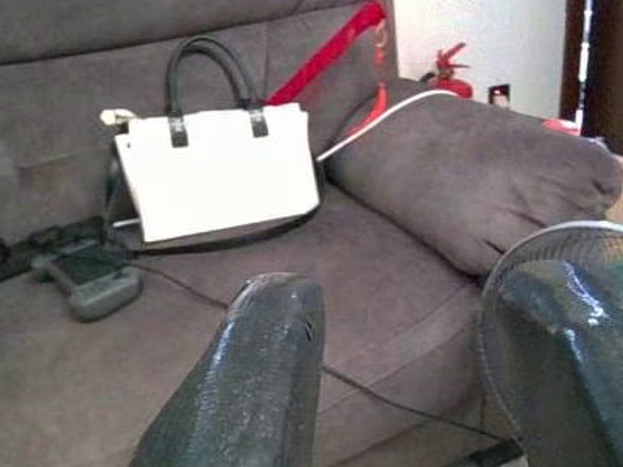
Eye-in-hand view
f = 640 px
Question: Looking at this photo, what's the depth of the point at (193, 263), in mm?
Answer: about 885 millimeters

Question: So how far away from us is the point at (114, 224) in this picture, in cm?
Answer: about 100.2 centimeters

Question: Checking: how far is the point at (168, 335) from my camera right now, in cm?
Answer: about 77.9 centimeters

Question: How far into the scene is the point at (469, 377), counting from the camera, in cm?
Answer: about 82.6 centimeters

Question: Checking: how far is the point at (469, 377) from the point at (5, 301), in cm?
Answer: about 63.7 centimeters

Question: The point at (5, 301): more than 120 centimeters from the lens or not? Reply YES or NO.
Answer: NO

